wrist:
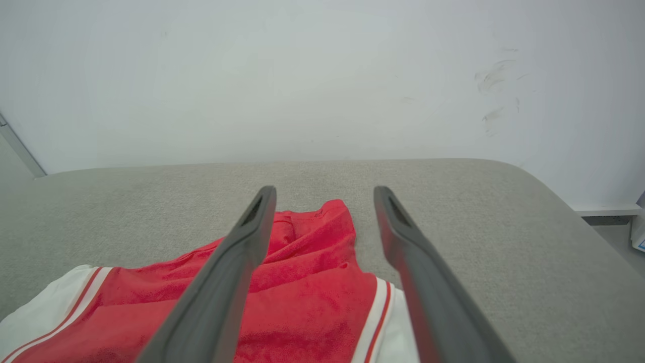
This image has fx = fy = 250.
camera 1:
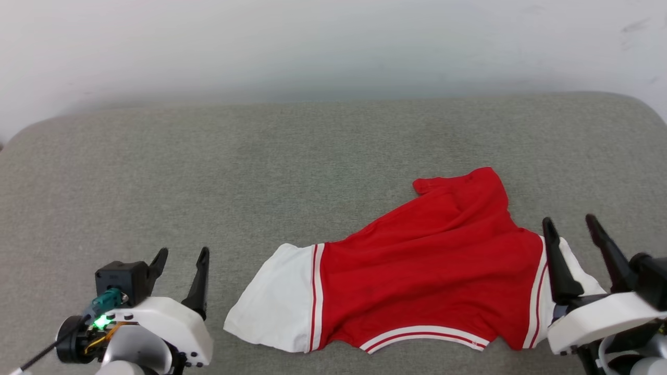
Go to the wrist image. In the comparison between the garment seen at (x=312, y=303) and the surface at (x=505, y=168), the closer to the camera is the garment seen at (x=312, y=303).
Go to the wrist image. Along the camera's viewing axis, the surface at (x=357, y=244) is 29cm out.
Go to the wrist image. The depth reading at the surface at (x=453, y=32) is 49cm.
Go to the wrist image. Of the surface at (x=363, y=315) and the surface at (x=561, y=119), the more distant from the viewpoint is the surface at (x=561, y=119).
